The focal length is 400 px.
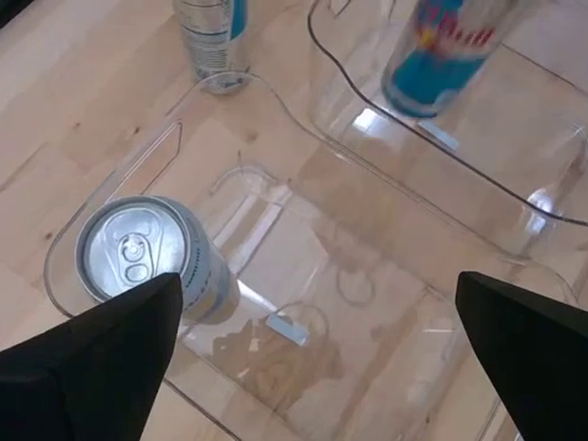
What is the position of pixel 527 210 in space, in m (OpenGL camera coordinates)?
(0.203, 0.009, -0.348)

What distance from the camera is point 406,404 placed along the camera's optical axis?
29.9 centimetres

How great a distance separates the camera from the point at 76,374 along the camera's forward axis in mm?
60

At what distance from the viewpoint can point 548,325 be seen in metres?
0.076

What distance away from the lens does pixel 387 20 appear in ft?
1.279

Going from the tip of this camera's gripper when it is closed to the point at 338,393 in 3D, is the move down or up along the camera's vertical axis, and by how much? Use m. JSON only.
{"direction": "down", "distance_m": 0.110}

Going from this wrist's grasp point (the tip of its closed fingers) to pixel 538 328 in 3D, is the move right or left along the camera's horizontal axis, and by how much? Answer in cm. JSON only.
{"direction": "right", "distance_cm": 4.1}

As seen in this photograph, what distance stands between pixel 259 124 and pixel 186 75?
81 mm

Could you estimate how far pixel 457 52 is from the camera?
0.715 ft

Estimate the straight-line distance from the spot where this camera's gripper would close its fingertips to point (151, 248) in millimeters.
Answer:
111

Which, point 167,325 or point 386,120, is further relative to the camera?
point 386,120

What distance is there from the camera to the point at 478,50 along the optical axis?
0.217 meters

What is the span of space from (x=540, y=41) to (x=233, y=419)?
44.7cm

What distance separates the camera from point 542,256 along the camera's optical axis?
1.108 ft

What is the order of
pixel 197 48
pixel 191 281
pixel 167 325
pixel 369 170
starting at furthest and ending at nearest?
pixel 369 170 → pixel 197 48 → pixel 191 281 → pixel 167 325

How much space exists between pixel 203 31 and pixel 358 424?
30.6 centimetres

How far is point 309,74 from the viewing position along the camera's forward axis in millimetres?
368

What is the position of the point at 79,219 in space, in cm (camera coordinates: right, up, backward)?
(-17.4, 0.0, -31.6)

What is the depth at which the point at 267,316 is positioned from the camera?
30.8 centimetres

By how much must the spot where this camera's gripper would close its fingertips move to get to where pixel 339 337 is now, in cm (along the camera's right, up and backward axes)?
(2.8, -7.1, -19.8)

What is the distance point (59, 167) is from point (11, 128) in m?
0.057

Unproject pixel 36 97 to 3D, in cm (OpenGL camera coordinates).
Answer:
(-22.6, 10.8, -34.0)

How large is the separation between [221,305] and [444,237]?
192 millimetres

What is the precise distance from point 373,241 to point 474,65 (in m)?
0.151

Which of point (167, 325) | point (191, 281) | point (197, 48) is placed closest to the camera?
point (167, 325)

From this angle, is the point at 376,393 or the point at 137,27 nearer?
the point at 376,393

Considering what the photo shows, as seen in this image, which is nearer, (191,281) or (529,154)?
(191,281)
